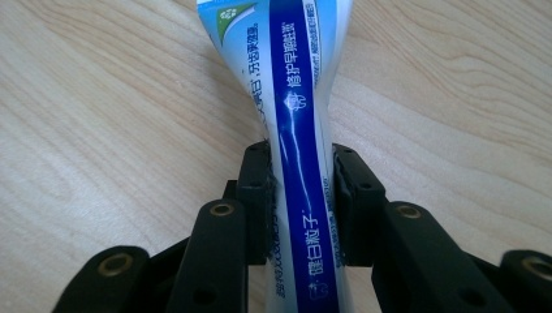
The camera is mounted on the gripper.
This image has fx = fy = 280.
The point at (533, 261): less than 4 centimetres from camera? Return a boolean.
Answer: false
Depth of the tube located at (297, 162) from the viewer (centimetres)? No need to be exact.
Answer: 8 centimetres
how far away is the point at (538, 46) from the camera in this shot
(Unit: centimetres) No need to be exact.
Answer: 14 centimetres
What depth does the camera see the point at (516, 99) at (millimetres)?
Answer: 139 millimetres
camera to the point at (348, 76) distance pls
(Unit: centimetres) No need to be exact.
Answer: 13 centimetres
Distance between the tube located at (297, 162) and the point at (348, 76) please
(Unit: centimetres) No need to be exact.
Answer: 7 centimetres
